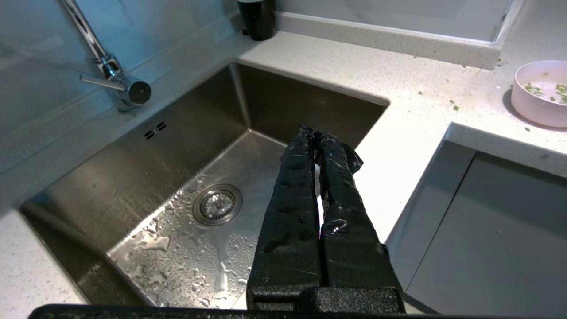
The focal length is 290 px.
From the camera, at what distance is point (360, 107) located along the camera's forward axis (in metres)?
0.561

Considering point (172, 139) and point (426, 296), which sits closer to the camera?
point (172, 139)

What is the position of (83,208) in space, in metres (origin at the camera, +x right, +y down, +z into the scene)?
(-0.378, 0.086, 0.544)

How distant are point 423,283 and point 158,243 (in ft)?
2.392

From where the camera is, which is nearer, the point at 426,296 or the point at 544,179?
the point at 544,179

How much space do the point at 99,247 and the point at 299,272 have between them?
67.2 cm

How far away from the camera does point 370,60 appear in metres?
0.612

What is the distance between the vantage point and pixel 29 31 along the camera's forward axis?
47.6cm

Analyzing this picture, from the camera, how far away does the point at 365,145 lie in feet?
1.452

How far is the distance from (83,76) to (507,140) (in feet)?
2.406

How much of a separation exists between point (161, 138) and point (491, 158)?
62.5cm

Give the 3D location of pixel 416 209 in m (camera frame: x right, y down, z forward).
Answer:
(0.309, 0.108, 0.668)

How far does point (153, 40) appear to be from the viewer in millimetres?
645

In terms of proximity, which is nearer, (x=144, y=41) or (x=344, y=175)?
(x=344, y=175)

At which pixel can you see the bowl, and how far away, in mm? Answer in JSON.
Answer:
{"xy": [531, 111], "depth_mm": 418}

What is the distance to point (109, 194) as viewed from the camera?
57.6cm

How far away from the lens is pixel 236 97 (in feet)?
2.495

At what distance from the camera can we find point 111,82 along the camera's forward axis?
53.0 centimetres
